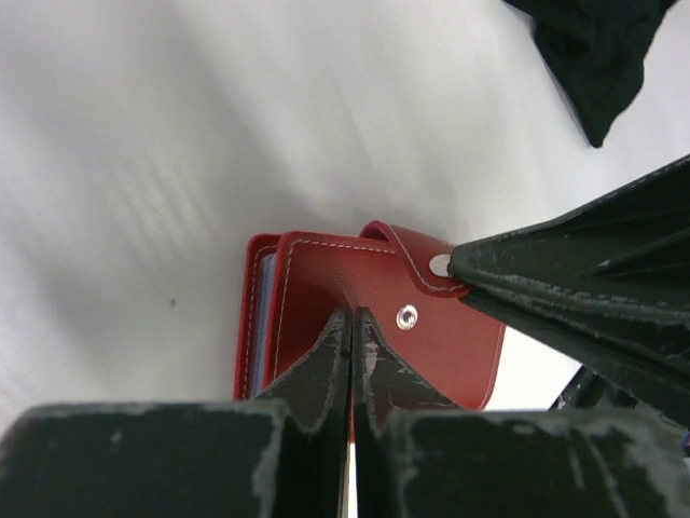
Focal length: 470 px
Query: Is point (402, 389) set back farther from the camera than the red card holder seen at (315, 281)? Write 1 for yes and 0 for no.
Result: 0
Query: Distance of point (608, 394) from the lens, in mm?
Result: 278 millimeters
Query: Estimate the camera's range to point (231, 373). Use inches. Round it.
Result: 6 inches
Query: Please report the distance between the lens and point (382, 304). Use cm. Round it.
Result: 16 centimeters
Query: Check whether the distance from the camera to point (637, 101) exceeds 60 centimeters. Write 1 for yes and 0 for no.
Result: 0
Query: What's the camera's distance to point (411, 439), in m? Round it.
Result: 0.03 meters
